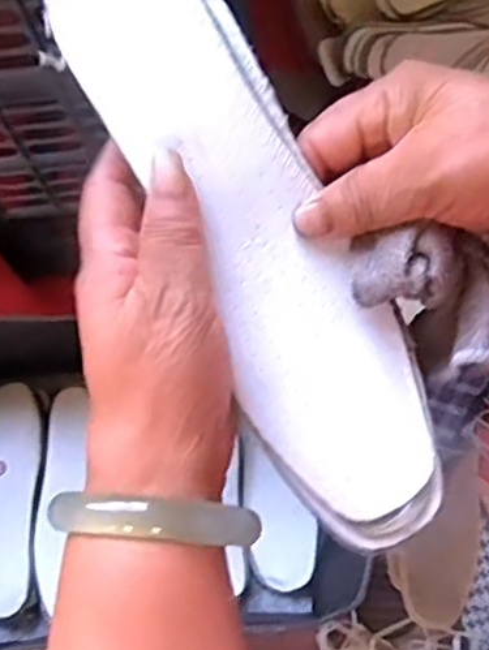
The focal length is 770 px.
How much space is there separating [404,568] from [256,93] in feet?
1.852

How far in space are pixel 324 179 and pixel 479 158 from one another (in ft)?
0.216

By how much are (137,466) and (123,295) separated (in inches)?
2.32

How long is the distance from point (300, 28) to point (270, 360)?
0.736m

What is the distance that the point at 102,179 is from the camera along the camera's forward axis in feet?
0.972

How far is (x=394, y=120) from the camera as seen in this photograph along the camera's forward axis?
27.5 cm

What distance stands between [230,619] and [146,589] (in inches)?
1.31

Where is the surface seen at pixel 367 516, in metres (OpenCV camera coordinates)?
(0.047, 0.073, 0.289)

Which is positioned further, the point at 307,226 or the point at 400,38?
the point at 400,38

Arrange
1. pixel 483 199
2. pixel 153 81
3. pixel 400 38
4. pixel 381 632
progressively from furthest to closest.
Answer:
1. pixel 400 38
2. pixel 381 632
3. pixel 153 81
4. pixel 483 199

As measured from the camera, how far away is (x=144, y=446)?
260mm

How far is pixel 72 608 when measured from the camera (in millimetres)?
257

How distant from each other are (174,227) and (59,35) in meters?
0.084

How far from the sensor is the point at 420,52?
862mm

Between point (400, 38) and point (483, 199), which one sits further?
point (400, 38)

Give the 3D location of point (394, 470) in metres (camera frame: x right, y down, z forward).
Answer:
(0.058, 0.056, 0.292)

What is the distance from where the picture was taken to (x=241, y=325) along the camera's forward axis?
29.6 cm

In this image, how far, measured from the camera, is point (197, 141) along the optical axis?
0.291 m

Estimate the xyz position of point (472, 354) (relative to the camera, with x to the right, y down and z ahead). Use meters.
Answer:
(0.084, 0.011, 0.276)

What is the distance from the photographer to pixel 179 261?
0.889 ft

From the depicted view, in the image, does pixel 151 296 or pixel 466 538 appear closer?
pixel 151 296

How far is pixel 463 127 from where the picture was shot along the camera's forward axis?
0.837ft

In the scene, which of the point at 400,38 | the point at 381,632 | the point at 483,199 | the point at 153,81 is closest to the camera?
the point at 483,199
